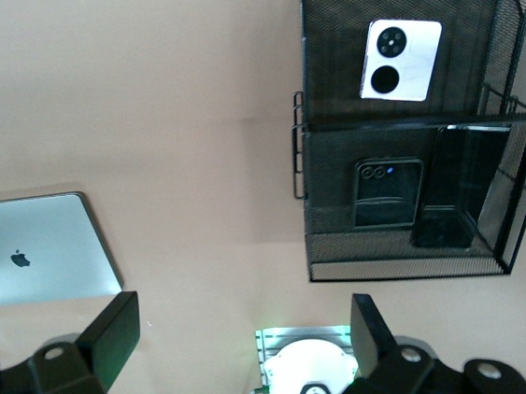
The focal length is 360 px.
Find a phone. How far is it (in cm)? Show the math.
Position in the image: (402, 48)
Edges: (395, 99), (406, 20)
Size in pixels = sqrt((406 - 395)^2 + (99 - 20)^2) = 80 px
Actual size: about 8.4 cm
Distance from the camera = focal length * actual size / size in pixels = 360 * 8.4 / 80 = 37.8 cm
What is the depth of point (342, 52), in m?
0.465
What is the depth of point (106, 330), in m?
0.120
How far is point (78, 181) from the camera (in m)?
0.560
